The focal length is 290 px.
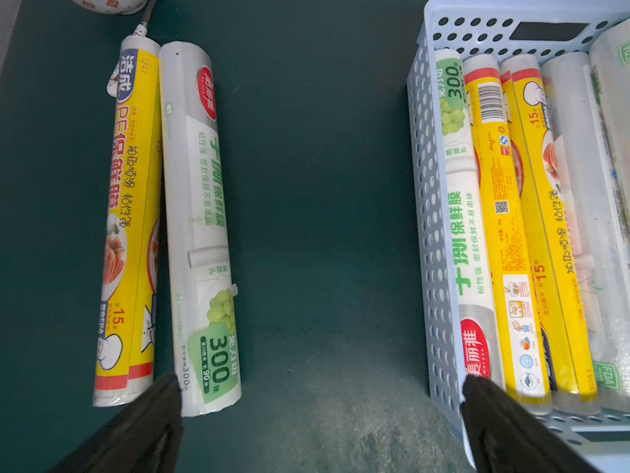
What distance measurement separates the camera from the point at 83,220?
0.944 feet

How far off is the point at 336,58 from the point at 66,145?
291 mm

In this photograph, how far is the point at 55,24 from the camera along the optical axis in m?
0.325

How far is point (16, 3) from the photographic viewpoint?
33.3 centimetres

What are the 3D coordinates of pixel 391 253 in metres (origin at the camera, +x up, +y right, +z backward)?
(-0.015, 0.074, -0.279)

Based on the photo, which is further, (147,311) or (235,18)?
(235,18)

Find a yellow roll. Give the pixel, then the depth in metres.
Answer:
(131, 228), 0.250 metres

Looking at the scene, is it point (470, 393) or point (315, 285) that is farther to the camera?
point (315, 285)

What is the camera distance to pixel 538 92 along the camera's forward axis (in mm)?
263

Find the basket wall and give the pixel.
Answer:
(432,228)

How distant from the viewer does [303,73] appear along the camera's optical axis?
1.019ft

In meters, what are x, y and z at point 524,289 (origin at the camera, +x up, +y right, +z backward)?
(-0.041, 0.173, -0.233)

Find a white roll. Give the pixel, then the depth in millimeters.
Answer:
[200, 228], 240 millimeters

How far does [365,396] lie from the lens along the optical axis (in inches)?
10.18

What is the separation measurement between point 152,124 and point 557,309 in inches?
15.19

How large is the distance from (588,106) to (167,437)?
37.0 cm

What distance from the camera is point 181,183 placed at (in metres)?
0.245

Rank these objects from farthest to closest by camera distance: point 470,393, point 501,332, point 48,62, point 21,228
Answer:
1. point 48,62
2. point 21,228
3. point 501,332
4. point 470,393

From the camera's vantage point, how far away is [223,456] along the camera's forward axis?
252mm

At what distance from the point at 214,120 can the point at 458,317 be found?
25.8 cm
